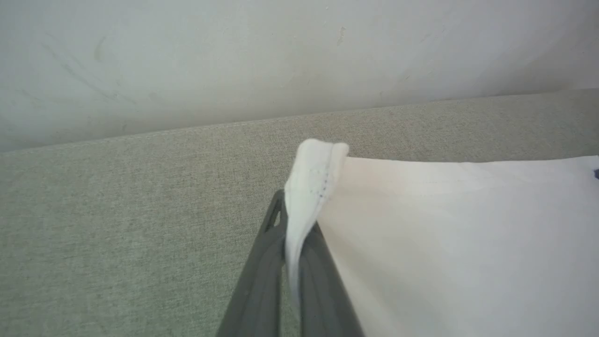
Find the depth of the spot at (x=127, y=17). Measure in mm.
192

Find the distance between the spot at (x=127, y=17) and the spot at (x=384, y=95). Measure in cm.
30.8

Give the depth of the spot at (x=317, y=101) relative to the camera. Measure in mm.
324

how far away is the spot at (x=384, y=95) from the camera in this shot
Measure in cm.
33.3

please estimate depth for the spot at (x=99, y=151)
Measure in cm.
17.2

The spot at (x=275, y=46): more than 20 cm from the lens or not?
Yes.

